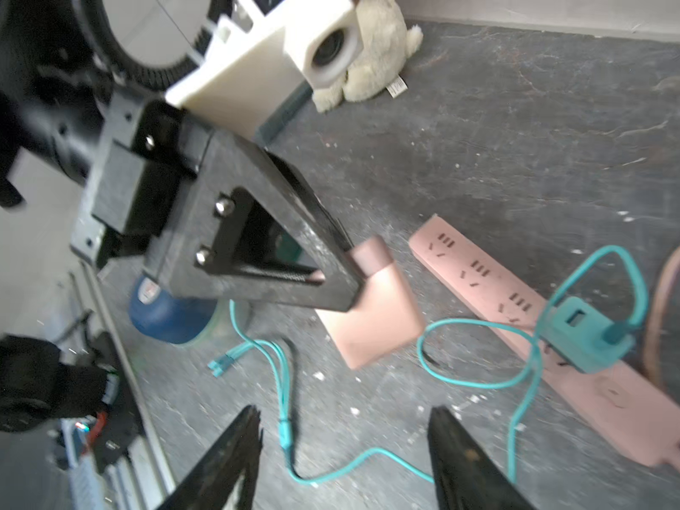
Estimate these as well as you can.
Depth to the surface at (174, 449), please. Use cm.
Maybe 34.9 cm.
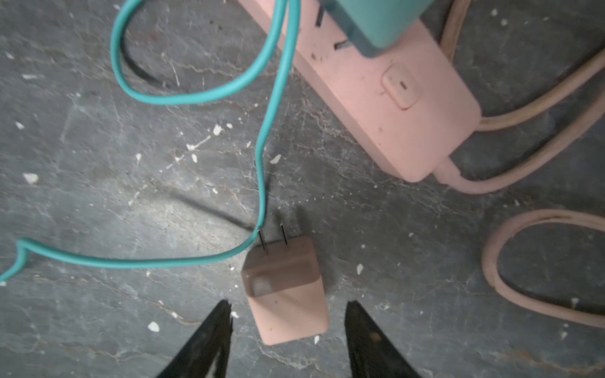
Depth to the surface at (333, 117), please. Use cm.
Maybe 12.0 cm.
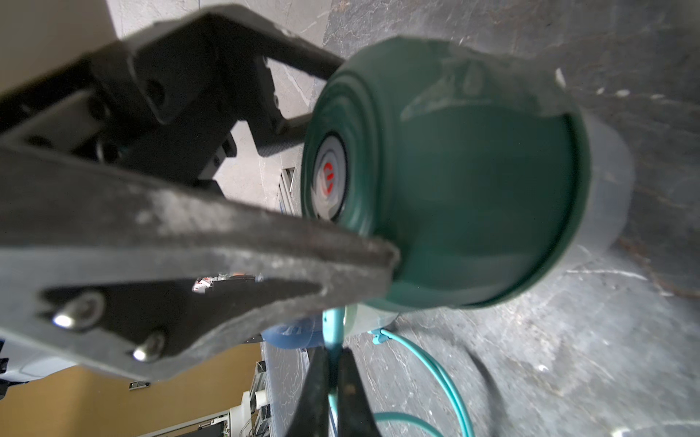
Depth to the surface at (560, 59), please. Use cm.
Maybe 11.6 cm.
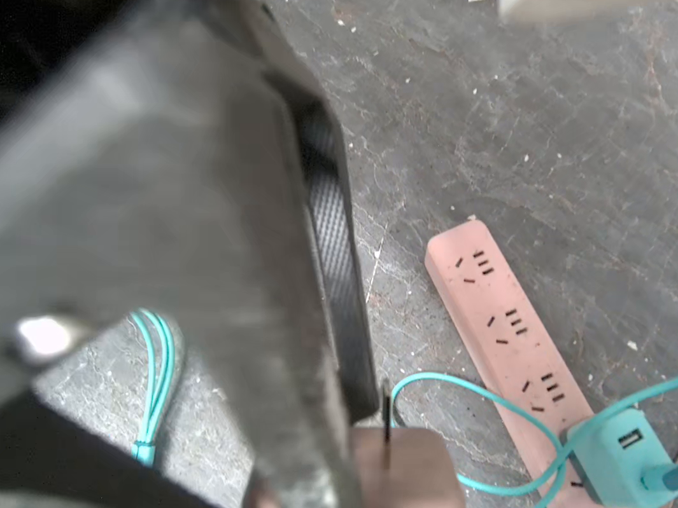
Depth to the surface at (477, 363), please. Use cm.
Maybe 27.1 cm.
